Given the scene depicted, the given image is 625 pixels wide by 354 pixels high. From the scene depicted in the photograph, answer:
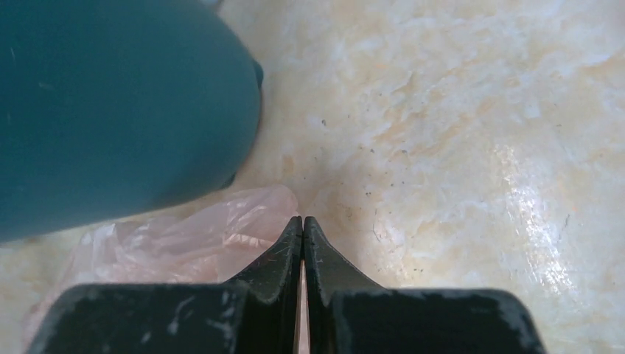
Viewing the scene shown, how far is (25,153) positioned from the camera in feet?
0.433

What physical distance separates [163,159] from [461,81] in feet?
0.818

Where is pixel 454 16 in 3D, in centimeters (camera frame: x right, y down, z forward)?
(12.5, -14.3, 27.8)

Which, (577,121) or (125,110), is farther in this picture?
(577,121)

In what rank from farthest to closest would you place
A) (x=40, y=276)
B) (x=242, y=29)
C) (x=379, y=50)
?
(x=40, y=276)
(x=242, y=29)
(x=379, y=50)

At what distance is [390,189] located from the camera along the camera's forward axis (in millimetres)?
298

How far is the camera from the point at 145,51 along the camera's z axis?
0.173 meters

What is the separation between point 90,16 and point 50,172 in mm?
74

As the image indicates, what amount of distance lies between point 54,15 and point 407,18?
265 mm

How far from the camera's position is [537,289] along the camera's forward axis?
25.9cm

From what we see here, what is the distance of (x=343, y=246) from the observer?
0.315m

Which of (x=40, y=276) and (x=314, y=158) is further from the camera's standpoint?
(x=40, y=276)

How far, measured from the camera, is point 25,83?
0.398ft

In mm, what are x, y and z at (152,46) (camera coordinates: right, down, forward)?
(-90, -75, 178)

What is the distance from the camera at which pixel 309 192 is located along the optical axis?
327 millimetres

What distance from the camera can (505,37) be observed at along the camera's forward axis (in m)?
0.264

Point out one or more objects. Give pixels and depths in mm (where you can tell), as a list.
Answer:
- bag (184, 236)
- bin (110, 110): 161 mm

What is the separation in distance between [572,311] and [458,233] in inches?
4.00
